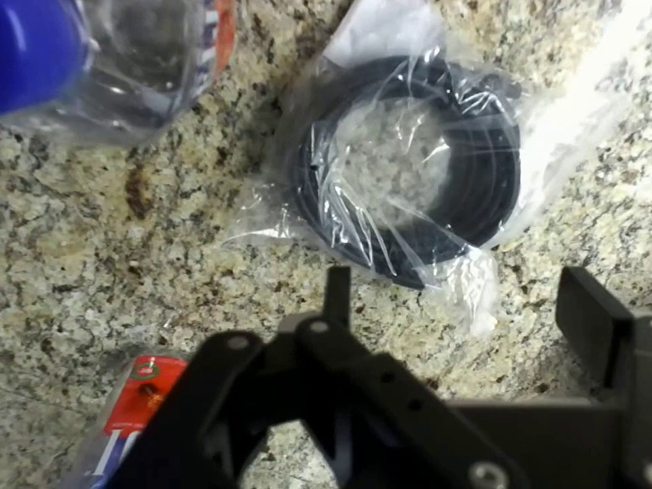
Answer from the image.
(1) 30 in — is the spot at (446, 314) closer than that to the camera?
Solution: yes
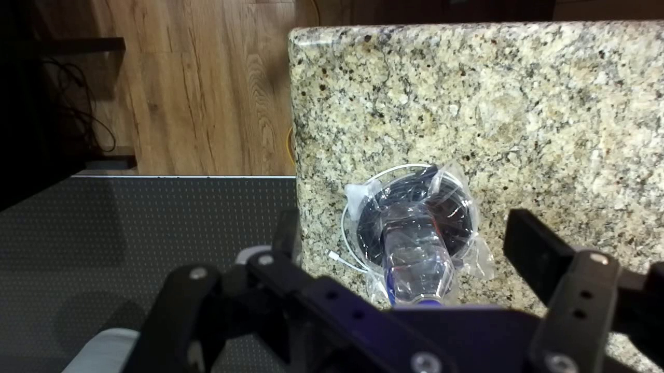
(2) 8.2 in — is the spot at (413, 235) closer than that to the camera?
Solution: no
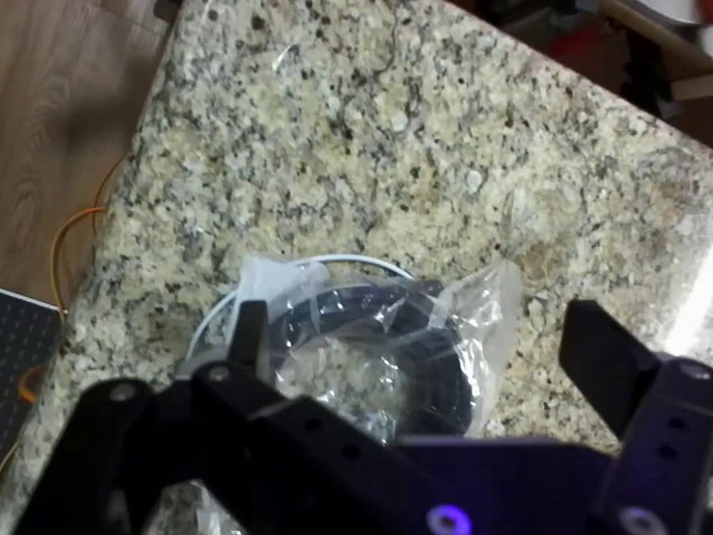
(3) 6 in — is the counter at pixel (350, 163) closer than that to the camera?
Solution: no
